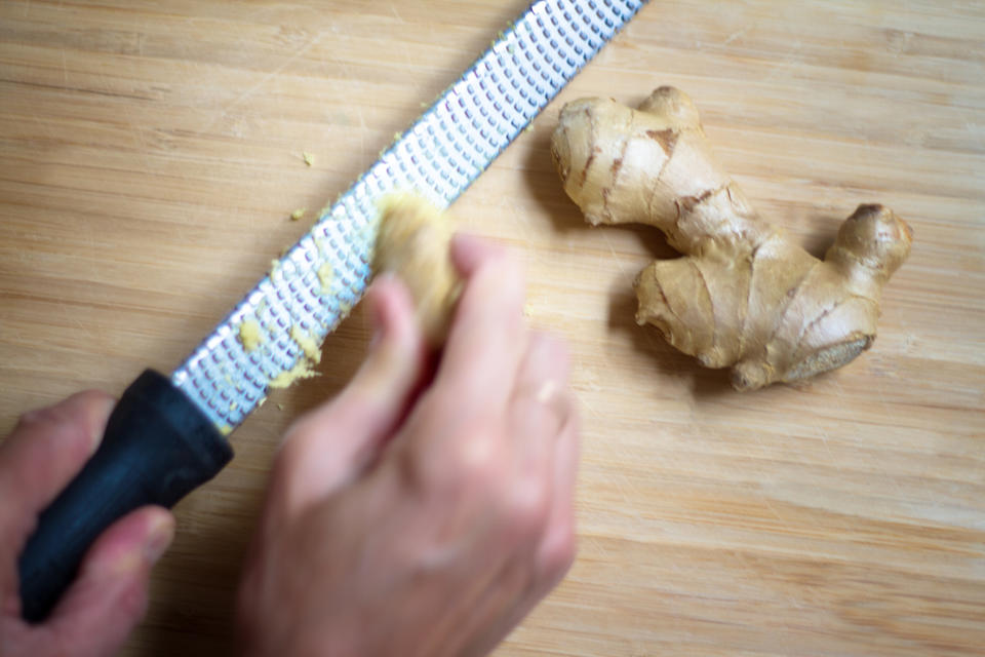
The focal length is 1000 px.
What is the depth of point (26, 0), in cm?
43.4
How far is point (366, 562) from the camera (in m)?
0.279
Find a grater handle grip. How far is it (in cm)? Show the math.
Pixel: (121, 482)
Edges: (21, 602), (193, 404)
Span in the image = √((193 - 21)² + (602 - 404)²) = 262 px
True span ≈ 8.8 cm
Depth = focal length · true span / span in the image = 1000 · 8.8 / 262 = 33.6 cm
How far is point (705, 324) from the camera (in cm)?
40.7
